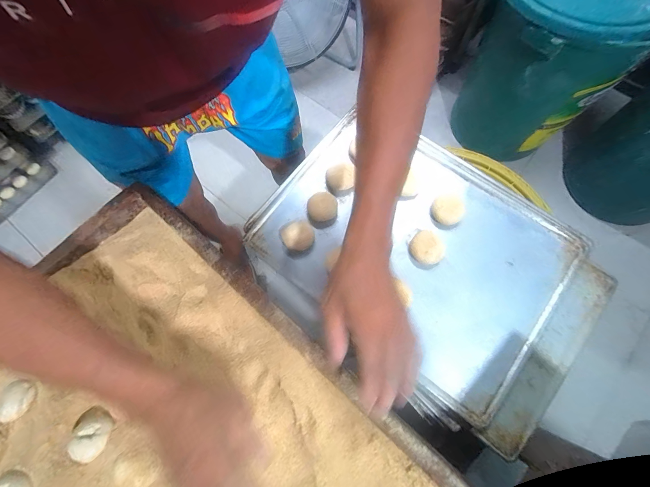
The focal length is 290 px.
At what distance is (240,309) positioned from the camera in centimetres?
40.1

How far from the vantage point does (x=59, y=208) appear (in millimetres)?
1182

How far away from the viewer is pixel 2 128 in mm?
1039

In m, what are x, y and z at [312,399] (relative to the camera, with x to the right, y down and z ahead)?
(-0.015, 0.191, 0.358)

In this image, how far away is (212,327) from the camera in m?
0.402

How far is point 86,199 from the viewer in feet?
4.083

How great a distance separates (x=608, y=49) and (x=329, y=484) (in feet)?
3.334

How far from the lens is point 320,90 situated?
49.19 inches

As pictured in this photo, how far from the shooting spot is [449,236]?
48.2 centimetres

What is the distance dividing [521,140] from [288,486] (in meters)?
1.206

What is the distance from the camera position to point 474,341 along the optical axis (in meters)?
0.430

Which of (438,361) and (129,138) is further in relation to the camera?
(129,138)

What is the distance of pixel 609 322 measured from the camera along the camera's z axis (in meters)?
1.025

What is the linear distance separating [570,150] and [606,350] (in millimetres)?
739

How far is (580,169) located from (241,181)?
1262 mm

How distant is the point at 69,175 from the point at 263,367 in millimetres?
1374

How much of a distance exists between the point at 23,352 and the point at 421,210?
503 mm

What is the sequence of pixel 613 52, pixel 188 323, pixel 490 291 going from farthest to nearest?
1. pixel 613 52
2. pixel 490 291
3. pixel 188 323

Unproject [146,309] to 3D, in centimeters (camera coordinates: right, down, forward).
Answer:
(-25.8, 9.5, 42.2)

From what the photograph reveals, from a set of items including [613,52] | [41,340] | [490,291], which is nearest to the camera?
[41,340]

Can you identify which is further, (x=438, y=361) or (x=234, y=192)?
(x=234, y=192)

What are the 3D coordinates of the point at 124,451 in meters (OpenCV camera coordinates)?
(-0.238, 0.247, 0.348)
